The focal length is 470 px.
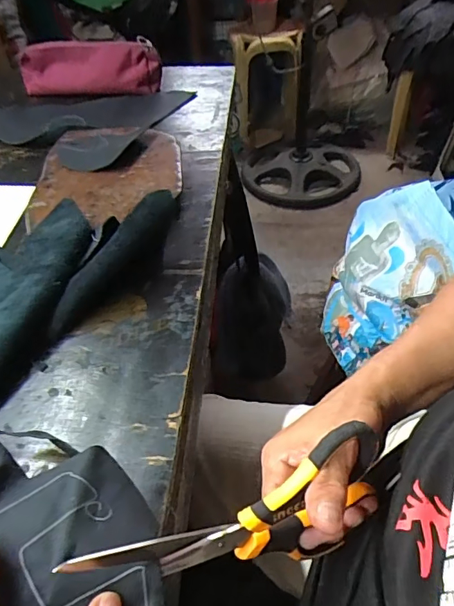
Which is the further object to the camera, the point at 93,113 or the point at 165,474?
the point at 93,113

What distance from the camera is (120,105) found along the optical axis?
76.9 cm

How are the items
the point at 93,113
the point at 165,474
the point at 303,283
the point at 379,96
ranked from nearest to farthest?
the point at 165,474, the point at 93,113, the point at 303,283, the point at 379,96

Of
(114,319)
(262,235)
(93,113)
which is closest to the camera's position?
(114,319)

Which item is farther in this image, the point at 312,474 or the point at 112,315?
the point at 112,315

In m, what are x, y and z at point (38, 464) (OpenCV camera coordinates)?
(-0.137, 0.118, 0.340)

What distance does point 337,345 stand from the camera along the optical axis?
642 mm

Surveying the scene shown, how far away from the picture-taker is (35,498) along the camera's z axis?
0.810 feet

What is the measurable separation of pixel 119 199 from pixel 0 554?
1.310 ft

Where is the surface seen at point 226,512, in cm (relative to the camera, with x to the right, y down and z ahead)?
(-0.1, 20.1, 44.5)

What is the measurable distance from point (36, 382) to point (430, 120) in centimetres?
197.3

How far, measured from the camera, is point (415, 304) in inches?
20.98

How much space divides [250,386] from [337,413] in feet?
2.659

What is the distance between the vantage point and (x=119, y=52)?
752 millimetres

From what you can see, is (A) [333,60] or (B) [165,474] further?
(A) [333,60]

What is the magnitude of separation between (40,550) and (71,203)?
39.6 cm

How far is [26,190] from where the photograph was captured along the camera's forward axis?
603 millimetres

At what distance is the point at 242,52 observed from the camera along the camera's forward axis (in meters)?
1.853

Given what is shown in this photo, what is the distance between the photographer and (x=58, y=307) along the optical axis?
41.8 cm

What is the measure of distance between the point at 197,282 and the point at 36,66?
1.904 feet

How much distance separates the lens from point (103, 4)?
1761 millimetres

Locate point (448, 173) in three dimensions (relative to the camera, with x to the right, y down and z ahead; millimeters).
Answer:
(831, -484, 1760)

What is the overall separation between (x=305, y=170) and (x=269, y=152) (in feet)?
0.643
